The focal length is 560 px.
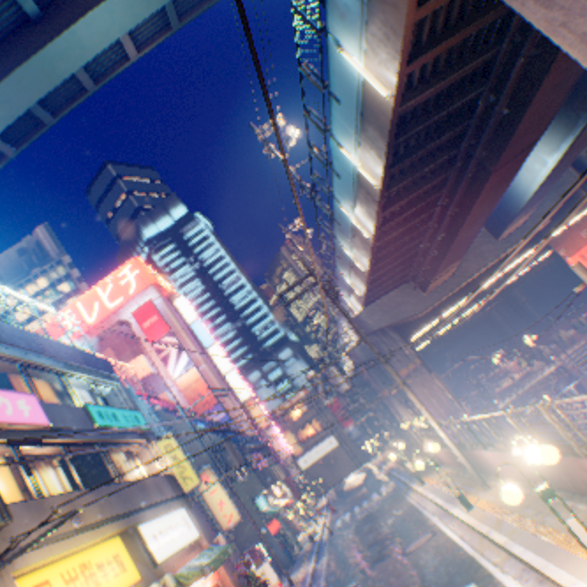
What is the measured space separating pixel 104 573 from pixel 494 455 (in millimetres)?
11880

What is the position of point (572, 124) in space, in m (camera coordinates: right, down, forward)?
(10.71, -6.74, 23.92)

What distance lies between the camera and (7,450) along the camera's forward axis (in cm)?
1376

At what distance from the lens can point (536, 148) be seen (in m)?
26.8

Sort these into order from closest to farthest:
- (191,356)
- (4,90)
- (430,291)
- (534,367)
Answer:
(4,90)
(430,291)
(534,367)
(191,356)

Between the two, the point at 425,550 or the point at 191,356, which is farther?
the point at 191,356

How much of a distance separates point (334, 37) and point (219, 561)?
16.9m

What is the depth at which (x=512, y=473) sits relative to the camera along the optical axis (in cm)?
1795

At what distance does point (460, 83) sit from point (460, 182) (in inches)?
213

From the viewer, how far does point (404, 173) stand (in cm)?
1983

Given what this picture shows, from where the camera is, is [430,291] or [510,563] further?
[430,291]

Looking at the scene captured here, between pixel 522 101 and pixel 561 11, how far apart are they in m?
9.57

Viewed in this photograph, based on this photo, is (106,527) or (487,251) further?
(487,251)

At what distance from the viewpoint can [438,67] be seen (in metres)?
14.6

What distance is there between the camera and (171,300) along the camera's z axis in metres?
63.7

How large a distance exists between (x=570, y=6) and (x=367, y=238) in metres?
16.6

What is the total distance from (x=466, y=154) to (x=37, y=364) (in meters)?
16.2

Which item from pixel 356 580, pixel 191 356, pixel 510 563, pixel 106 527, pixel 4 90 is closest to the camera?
pixel 510 563

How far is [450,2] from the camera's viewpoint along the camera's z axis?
40.9 feet

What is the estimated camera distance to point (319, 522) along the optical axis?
1730 inches

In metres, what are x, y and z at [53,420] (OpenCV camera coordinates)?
(-7.23, 3.78, 16.11)

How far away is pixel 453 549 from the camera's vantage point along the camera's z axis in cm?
1672

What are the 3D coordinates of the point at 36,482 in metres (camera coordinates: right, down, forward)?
(-6.42, 4.66, 13.31)
